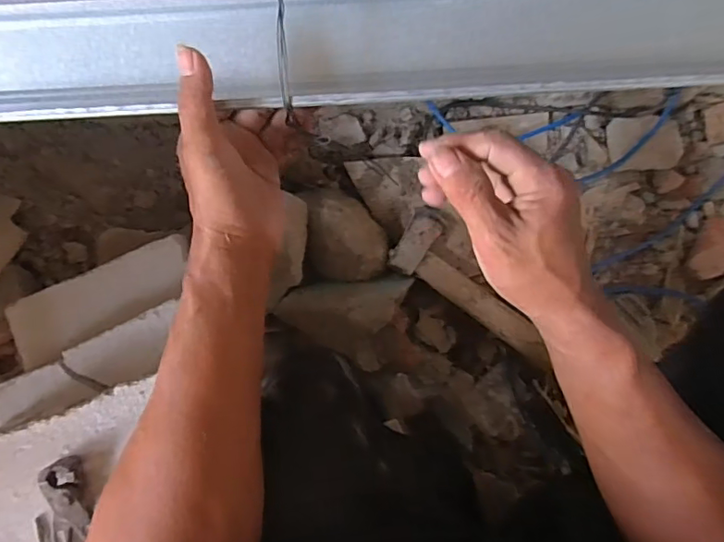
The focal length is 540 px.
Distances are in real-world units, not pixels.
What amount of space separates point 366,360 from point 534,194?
0.390m

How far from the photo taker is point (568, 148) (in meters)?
0.690

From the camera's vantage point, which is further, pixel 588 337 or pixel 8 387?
pixel 8 387

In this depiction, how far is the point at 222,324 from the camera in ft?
1.006

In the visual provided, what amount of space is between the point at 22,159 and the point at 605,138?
2.376ft

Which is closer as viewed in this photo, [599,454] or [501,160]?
[501,160]

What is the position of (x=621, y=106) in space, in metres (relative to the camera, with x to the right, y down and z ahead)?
(0.327, -0.209, 0.676)

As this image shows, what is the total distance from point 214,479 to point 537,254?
205mm

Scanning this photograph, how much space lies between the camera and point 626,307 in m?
0.702

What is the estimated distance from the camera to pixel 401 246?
646mm

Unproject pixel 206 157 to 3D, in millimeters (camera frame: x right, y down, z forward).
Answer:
(-87, -64, 293)

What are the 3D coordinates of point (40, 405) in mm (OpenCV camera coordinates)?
(-295, 123, 488)

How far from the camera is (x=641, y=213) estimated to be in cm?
69.7

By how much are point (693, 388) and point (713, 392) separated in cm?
1.9

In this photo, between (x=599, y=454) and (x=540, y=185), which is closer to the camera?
(x=540, y=185)

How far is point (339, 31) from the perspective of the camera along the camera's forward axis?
33.4cm

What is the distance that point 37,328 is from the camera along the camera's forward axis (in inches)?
21.97

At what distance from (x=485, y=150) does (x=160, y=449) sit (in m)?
0.234

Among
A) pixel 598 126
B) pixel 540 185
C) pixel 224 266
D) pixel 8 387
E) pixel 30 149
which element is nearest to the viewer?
pixel 540 185

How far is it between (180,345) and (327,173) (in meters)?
0.414

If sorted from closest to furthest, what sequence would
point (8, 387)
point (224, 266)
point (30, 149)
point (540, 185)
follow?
point (540, 185) < point (224, 266) < point (8, 387) < point (30, 149)

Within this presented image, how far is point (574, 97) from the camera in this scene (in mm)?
662

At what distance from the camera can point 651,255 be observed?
696 mm
